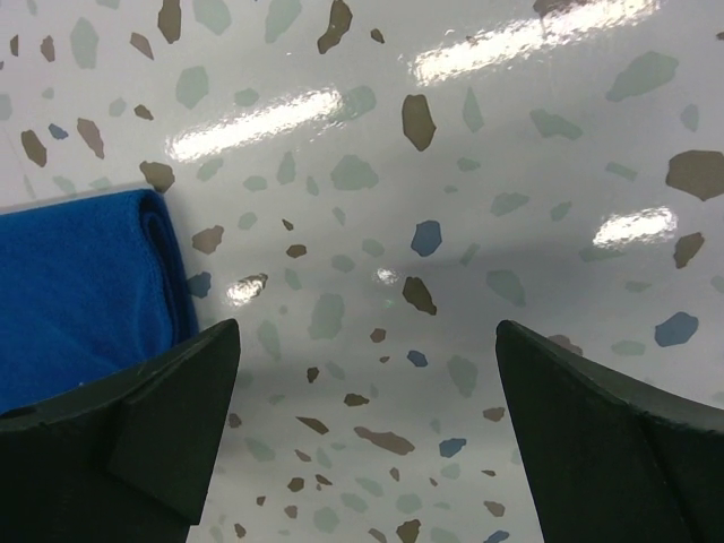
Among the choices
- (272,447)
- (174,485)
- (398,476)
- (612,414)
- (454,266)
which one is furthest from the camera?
(272,447)

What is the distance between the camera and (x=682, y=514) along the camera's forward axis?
2.47 inches

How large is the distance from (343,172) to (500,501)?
174 mm

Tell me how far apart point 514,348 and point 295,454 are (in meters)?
0.162

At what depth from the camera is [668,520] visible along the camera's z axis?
0.066 meters

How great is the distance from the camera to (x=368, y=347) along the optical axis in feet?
0.688

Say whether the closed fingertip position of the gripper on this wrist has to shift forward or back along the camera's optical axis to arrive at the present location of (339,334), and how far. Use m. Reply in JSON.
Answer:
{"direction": "forward", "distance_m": 0.063}

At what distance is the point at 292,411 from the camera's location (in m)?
0.238

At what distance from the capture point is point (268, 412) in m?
0.243

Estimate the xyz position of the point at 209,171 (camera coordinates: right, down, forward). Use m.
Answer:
(-0.074, -0.049, 0.203)

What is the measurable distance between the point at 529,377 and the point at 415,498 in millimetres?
145

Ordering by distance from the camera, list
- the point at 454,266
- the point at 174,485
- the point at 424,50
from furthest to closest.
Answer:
the point at 454,266 → the point at 424,50 → the point at 174,485

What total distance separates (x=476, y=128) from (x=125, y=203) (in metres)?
0.160

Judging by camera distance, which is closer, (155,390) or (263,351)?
(155,390)

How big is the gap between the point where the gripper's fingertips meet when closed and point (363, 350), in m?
0.064

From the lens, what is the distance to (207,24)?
181 mm

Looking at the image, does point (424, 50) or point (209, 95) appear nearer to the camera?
point (424, 50)

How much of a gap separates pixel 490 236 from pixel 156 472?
0.448 feet

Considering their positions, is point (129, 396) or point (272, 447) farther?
point (272, 447)

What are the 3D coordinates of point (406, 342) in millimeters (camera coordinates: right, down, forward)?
(16, 29, 203)

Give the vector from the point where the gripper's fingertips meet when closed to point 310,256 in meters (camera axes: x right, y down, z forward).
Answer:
(-0.026, -0.028, 0.053)

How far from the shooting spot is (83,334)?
0.251 m

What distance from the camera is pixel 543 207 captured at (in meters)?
0.165

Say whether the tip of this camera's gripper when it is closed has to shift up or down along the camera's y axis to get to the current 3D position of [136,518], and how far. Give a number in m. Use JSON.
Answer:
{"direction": "down", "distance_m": 0.028}

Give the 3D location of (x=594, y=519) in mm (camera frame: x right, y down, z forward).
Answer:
(43, 47, 85)

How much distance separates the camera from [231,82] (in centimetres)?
18.6
